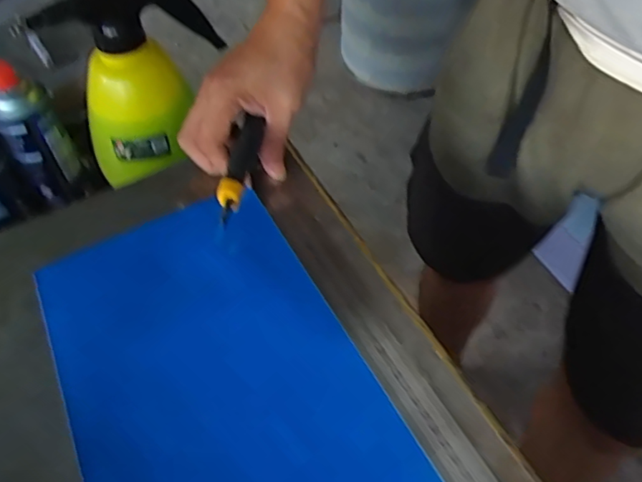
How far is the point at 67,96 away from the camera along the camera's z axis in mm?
601

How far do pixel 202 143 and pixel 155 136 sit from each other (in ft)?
0.54

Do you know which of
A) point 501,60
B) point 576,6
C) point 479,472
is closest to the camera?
point 479,472

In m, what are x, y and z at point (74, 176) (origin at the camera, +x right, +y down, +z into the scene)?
(-0.294, -0.078, 0.626)

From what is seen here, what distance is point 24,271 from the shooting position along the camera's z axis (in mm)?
405

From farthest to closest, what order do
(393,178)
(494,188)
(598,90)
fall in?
(393,178)
(494,188)
(598,90)

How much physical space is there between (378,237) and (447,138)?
2.262 ft

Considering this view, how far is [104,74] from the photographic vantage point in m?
0.54

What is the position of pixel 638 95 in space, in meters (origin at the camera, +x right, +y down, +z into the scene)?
(0.232, -0.107, 0.412)

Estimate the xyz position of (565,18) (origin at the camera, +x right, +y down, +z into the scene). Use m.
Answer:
(0.181, -0.165, 0.414)

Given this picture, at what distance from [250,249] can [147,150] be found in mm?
220

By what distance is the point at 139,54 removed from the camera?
52.7 cm

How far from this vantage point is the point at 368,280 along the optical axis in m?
0.41

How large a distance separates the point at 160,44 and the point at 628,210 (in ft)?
1.55

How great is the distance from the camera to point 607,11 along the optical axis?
12.91 inches

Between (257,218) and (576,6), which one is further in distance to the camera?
(257,218)

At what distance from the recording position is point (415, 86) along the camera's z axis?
1611mm

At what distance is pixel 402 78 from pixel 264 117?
124.5 cm

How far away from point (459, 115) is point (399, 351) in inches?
10.85

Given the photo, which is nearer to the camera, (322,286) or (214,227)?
(322,286)

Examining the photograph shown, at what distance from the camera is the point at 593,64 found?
41.7 cm

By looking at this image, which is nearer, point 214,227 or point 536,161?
point 214,227

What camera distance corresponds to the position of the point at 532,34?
1.458ft
